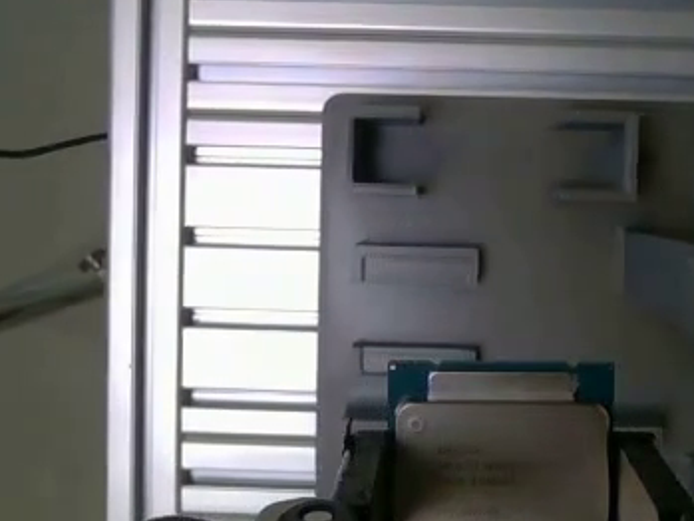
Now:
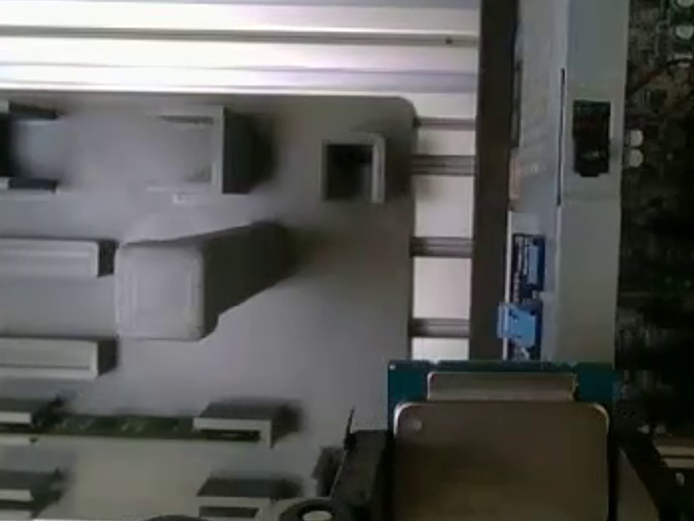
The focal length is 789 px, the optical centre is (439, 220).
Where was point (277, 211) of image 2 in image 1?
[648, 218]
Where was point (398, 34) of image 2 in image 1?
out of view
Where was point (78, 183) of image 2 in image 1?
[450, 190]
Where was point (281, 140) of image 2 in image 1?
[658, 146]
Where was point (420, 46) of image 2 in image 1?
out of view
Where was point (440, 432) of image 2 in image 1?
moved
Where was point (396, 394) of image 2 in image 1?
on the gripper
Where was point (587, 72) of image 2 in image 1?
out of view
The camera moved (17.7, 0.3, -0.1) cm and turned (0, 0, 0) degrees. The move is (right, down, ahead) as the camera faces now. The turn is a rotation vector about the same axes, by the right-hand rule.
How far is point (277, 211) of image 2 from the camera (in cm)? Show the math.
Same point in image 1: (648, 218)
Lens distortion: small
Without the rotation = (648, 218) rotated by (0, 0, 0) degrees = (648, 218)
Shift in x = 648 - 277 = 371 px
Pixels from centre = 648 - 439 = 209 px
Depth = (focal length · move right - pixels from centre · move ahead) / shift = (789 · 17.7 - 209 · (-0.1)) / 371 = (13965.3 - (-20.9)) / 371 = 13986.2 / 371 = 37.7 cm
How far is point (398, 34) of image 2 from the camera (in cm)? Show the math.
Same point in image 1: out of view, so can't triangulate
Depth ≈ 37.6 cm
